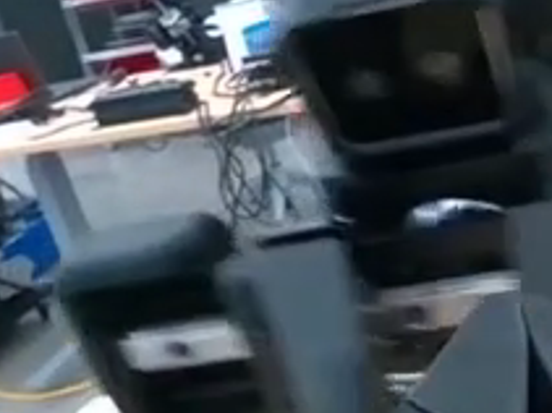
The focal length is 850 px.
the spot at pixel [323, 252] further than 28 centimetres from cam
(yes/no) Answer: No
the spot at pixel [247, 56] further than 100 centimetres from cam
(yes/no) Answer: Yes
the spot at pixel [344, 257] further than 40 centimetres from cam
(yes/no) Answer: No
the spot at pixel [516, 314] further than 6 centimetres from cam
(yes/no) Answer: Yes
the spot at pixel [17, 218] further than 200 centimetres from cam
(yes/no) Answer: Yes
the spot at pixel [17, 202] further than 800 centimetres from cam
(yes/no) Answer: No
